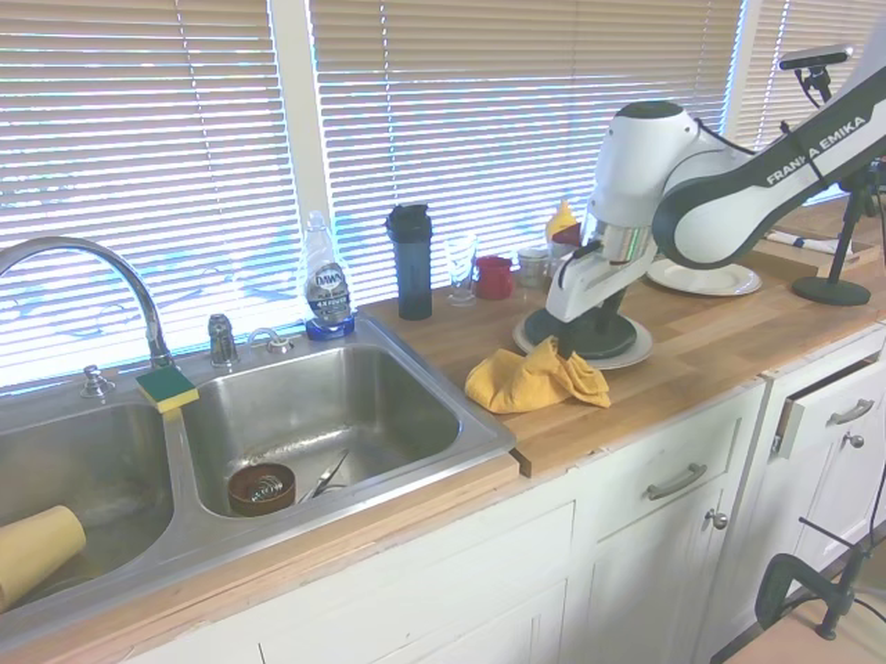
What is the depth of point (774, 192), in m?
0.506
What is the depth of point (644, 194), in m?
0.627
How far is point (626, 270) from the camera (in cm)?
75.0
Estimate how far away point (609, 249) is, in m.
0.679
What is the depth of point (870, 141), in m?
0.466
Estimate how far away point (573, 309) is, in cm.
70.0
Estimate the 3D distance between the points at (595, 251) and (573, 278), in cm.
5.2
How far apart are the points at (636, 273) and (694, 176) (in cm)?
23.3
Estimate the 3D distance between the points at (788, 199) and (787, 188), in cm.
1.1
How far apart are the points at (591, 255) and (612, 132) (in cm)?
14.7
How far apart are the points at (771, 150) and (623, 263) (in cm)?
23.0
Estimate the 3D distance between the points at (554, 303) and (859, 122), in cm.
34.9
